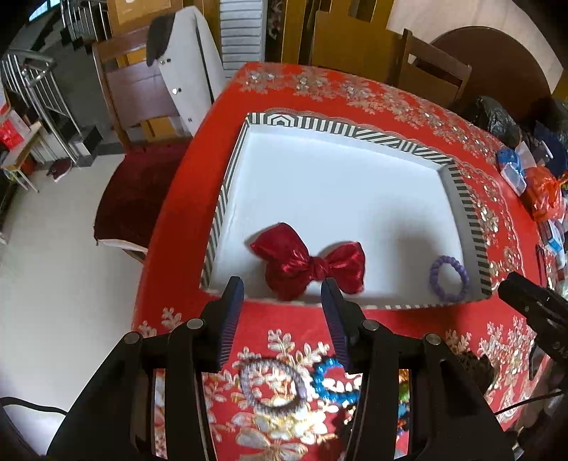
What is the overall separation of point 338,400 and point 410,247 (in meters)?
0.185

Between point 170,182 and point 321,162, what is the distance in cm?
54.7

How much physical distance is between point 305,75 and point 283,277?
45.5cm

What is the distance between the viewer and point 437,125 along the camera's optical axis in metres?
0.382

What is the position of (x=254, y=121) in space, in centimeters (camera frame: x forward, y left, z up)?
(26.7, 3.6, 14.9)

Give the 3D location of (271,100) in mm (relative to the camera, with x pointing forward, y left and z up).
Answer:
(336, 18, 232)

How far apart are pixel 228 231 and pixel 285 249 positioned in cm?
6.3

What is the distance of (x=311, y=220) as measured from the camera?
23.2 cm

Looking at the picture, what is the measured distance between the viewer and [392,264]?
21.6cm

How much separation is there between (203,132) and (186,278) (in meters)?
0.219

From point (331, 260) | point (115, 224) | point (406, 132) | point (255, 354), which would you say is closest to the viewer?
point (255, 354)

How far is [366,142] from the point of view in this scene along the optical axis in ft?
0.908

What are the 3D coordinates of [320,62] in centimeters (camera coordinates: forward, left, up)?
(71.8, -16.8, 72.3)

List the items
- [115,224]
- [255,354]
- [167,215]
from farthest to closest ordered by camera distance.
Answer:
[115,224] > [167,215] > [255,354]

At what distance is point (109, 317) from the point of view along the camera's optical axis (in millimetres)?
783

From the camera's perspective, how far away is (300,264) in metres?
0.190

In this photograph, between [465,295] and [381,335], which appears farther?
[465,295]

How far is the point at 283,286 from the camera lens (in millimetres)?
166

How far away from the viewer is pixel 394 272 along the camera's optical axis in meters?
0.211

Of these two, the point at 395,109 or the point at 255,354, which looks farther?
the point at 395,109

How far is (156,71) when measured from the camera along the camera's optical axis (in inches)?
19.65

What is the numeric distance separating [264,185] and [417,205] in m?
0.205

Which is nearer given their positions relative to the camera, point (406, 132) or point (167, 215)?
point (167, 215)
